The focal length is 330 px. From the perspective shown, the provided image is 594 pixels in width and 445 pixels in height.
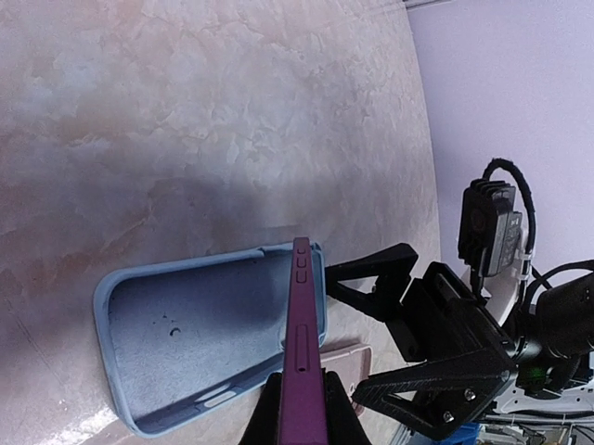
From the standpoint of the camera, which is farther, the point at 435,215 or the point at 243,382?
the point at 435,215

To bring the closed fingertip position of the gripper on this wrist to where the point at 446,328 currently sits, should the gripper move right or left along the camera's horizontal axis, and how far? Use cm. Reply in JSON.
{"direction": "right", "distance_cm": 9.8}

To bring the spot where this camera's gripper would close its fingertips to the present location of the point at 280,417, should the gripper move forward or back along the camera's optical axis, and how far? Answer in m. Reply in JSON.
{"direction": "back", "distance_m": 0.030}

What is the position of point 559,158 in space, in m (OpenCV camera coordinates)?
(0.506, -0.126, 0.486)

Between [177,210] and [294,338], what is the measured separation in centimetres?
8.7

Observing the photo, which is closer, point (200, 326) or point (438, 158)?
point (200, 326)

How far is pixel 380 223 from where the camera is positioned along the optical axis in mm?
343

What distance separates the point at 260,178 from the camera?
7.53 inches

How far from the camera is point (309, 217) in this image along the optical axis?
233 millimetres

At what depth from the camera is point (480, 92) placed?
1.817 feet

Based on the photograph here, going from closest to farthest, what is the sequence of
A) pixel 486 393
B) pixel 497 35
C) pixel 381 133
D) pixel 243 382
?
pixel 486 393 → pixel 243 382 → pixel 381 133 → pixel 497 35

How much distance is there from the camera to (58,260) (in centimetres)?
9.9

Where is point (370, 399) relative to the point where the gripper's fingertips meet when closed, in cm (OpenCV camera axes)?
(3.5, 3.7, 5.0)

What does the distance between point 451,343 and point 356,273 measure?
84mm

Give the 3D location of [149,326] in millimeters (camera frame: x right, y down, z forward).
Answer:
(-65, 45, 129)

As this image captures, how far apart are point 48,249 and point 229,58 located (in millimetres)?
138

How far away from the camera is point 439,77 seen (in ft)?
1.950

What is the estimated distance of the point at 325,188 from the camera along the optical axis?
0.251 m

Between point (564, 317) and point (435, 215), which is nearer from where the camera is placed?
point (564, 317)

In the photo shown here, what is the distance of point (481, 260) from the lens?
169 millimetres

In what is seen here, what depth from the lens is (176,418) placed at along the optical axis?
0.132 m

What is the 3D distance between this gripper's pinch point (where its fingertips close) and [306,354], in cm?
1.9

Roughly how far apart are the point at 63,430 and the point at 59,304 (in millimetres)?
54

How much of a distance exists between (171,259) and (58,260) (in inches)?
2.08

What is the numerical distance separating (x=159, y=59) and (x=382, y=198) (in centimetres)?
27.5

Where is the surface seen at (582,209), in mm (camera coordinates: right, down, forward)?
(560, -28, 474)

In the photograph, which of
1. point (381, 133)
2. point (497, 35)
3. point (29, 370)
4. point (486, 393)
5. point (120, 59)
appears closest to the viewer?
point (29, 370)
